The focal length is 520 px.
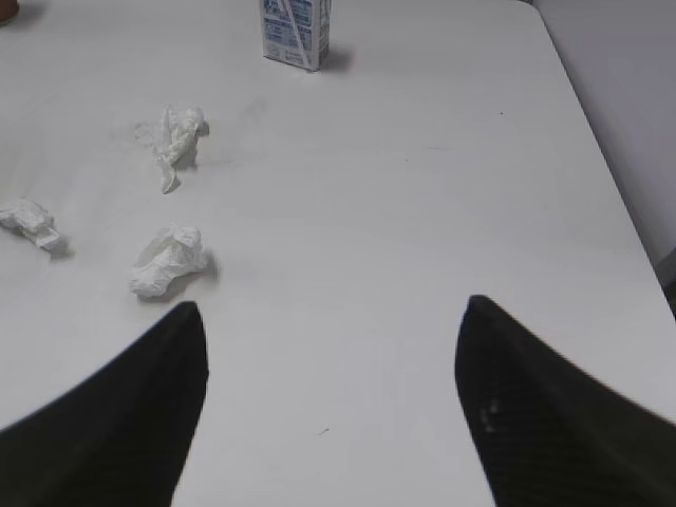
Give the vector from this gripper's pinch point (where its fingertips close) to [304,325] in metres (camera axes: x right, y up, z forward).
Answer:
(-0.024, -0.039, 0.241)

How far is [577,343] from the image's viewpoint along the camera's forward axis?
35.8cm

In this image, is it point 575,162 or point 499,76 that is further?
point 499,76

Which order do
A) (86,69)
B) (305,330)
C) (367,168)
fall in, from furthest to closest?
(86,69) > (367,168) > (305,330)

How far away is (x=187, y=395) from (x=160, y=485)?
18 millimetres

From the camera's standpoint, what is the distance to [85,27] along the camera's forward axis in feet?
1.944

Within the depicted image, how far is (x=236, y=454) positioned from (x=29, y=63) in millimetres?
473

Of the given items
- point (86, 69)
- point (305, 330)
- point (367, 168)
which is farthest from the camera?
point (86, 69)

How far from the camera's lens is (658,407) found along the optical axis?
13.07 inches

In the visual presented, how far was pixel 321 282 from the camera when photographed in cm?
38.5

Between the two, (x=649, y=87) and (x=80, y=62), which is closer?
(x=649, y=87)

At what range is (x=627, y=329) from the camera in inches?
14.39

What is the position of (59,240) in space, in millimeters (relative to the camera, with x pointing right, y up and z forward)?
(-210, -4, 391)

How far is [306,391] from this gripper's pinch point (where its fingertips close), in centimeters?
22.6

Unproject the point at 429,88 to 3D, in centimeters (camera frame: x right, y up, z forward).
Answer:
(9.1, 15.0, 53.3)

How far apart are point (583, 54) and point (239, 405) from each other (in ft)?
1.669

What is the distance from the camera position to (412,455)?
31.0 centimetres

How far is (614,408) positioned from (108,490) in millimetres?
72

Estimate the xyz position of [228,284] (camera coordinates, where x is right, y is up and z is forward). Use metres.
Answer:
(-0.082, -0.037, 0.382)

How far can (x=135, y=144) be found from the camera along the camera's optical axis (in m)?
0.474

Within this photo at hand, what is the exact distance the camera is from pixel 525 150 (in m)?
0.477

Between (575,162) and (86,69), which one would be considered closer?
(575,162)

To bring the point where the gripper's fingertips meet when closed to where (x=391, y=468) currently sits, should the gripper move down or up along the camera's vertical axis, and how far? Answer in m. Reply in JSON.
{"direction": "down", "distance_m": 0.112}

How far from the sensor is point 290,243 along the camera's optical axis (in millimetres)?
407

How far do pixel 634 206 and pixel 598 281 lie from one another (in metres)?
0.123

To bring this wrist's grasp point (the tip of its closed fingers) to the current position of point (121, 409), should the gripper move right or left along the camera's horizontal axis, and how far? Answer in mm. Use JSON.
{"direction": "left", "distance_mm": 31}

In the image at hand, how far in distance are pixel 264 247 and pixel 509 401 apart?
12.75 inches
